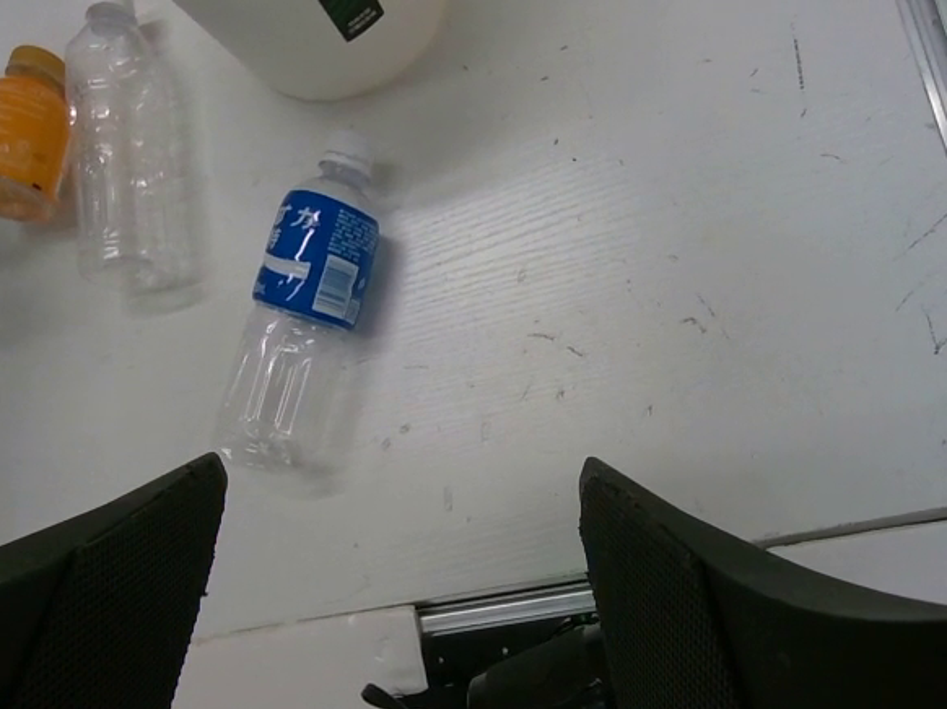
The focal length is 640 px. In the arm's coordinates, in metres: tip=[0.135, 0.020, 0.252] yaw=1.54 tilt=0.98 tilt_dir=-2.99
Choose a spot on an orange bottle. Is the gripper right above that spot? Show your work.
Orange bottle: pixel (8, 169)
Spot straight below the gripper: (523, 453)
Error right in the image ≈ -0.328 m
Error up in the image ≈ 0.182 m
Image right, in the arm's axes = (cos(yaw), sin(yaw)) = (cos(1.54), sin(1.54)) = (0.031, 1.000)
Image up, in the arm's axes = (-sin(yaw), cos(yaw)) = (-1.000, 0.031)
Move = error right * image right + error up * image up = -0.328 * (0.031, 1.000) + 0.182 * (-1.000, 0.031) = (-0.192, -0.322) m
Target = tip + move = (0.135, 0.020) + (-0.192, -0.322) = (-0.057, -0.302) m
Length of the move = sqrt((-0.192)^2 + (-0.322)^2) = 0.375 m
Lined up (within 0.02 m)? 0.375 >= 0.02, so no
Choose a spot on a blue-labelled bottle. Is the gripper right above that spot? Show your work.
Blue-labelled bottle: pixel (322, 243)
Spot straight below the gripper: (523, 453)
Error right in the image ≈ -0.105 m
Error up in the image ≈ 0.118 m
Image right, in the arm's axes = (cos(yaw), sin(yaw)) = (cos(1.54), sin(1.54)) = (0.031, 1.000)
Image up, in the arm's axes = (-sin(yaw), cos(yaw)) = (-1.000, 0.031)
Move = error right * image right + error up * image up = -0.105 * (0.031, 1.000) + 0.118 * (-1.000, 0.031) = (-0.121, -0.101) m
Target = tip + move = (0.135, 0.020) + (-0.121, -0.101) = (0.014, -0.081) m
Length of the move = sqrt((-0.121)^2 + (-0.101)^2) = 0.158 m
Lined up (within 0.02 m)? 0.158 >= 0.02, so no
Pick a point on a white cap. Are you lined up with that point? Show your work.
White cap: pixel (349, 150)
Spot straight below the gripper: (523, 453)
Error right in the image ≈ -0.097 m
Error up in the image ≈ 0.178 m
Image right, in the arm's axes = (cos(yaw), sin(yaw)) = (cos(1.54), sin(1.54)) = (0.031, 1.000)
Image up, in the arm's axes = (-sin(yaw), cos(yaw)) = (-1.000, 0.031)
Move = error right * image right + error up * image up = -0.097 * (0.031, 1.000) + 0.178 * (-1.000, 0.031) = (-0.181, -0.091) m
Target = tip + move = (0.135, 0.020) + (-0.181, -0.091) = (-0.046, -0.071) m
Length of the move = sqrt((-0.181)^2 + (-0.091)^2) = 0.203 m
Lined up (within 0.02 m)? 0.203 >= 0.02, so no
